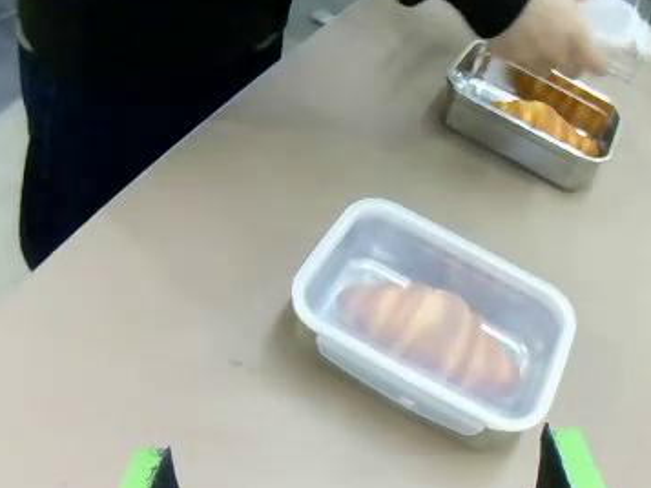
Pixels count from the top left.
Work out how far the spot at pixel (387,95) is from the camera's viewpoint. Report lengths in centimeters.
It's 68.7 cm away.
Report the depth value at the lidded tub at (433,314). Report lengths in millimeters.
It's roughly 461 mm from the lens.
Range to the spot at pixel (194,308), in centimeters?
It's roughly 47.9 cm from the lens.
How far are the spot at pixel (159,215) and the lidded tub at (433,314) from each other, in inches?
Roughly 9.2 in in a straight line.
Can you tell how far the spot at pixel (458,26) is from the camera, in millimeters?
Around 810 mm.
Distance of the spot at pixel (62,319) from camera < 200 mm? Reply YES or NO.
NO
